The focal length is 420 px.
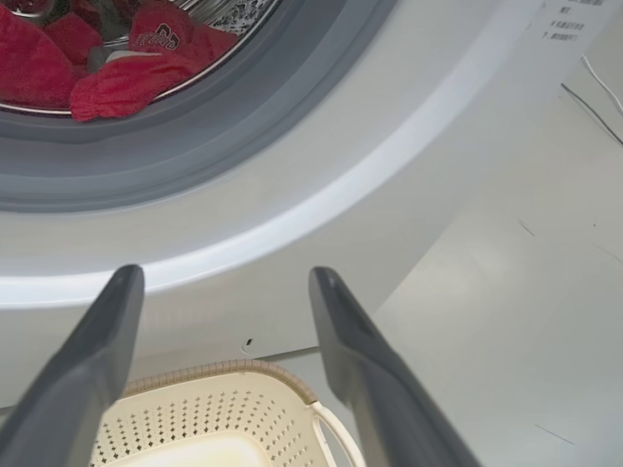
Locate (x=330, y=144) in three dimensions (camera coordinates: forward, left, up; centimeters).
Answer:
(25.9, -1.2, 5.4)

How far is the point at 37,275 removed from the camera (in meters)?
0.248

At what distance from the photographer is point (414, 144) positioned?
26.8cm

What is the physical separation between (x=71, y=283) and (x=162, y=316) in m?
0.082

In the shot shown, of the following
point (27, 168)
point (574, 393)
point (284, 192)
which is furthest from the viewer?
point (574, 393)

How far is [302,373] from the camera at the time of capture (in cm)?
50.7

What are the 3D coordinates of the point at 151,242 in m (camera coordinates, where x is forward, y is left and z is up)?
(0.269, 0.108, -0.007)

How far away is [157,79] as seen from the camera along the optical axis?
26.1 centimetres

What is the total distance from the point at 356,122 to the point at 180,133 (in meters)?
0.105

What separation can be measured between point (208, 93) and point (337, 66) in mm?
81

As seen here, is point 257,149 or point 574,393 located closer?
point 257,149

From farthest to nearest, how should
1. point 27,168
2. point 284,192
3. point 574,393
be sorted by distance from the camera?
point 574,393 → point 284,192 → point 27,168

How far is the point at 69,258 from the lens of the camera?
0.819ft

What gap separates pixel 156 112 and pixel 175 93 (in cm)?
2.0

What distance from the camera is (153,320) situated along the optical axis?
0.321 meters

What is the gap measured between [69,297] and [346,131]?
0.212m

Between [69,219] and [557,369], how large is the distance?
0.656 m

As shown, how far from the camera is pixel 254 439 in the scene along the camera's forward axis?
0.432 m

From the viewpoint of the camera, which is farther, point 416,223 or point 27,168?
point 416,223

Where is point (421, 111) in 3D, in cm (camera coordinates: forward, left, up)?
(26.0, -6.5, 7.3)

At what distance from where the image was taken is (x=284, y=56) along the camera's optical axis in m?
0.217

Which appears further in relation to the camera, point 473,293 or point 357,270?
point 473,293

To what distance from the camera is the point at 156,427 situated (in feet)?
1.235
